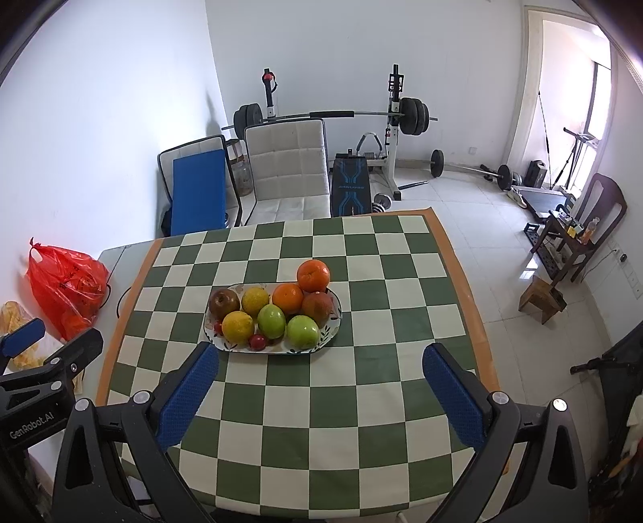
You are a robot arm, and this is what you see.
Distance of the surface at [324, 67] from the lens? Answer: 153 cm or so.
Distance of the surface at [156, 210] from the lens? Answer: 106 cm or so.
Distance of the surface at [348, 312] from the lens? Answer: 48 cm or so.
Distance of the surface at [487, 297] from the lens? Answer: 126 cm or so.
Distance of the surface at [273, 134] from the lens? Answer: 103 cm or so.
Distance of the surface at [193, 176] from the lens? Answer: 102 cm or so.
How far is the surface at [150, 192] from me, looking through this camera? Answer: 99 cm or so.
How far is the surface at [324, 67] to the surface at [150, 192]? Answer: They're about 166 cm apart.
